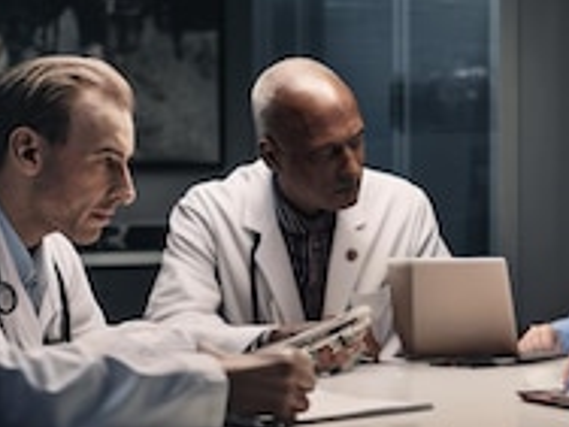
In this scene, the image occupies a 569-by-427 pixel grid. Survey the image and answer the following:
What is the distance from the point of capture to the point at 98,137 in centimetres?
289

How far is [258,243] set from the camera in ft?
11.9

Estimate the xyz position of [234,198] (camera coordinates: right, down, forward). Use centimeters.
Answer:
(-10, -3, 368)

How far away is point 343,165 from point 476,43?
1.87 m

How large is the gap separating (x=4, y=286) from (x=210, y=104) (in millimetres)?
4568

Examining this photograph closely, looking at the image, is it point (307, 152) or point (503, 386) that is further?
point (307, 152)

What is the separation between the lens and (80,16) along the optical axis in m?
7.12

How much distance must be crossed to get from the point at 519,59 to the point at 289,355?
118 inches

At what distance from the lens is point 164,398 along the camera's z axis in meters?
2.18

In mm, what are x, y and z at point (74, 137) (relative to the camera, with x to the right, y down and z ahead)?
(-332, -119, 2880)

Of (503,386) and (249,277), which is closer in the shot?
(503,386)

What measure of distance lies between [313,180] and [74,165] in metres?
0.80

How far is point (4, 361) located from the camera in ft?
6.71

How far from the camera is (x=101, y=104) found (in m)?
2.90

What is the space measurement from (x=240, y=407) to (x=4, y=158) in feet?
2.57

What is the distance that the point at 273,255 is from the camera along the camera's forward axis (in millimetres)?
3631

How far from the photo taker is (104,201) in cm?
295

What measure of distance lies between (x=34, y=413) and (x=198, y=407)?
9.1 inches

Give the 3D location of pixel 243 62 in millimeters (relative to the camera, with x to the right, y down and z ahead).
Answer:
(-165, -623, 7431)

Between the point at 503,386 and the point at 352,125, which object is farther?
the point at 352,125

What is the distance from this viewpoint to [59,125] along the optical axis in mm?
2877
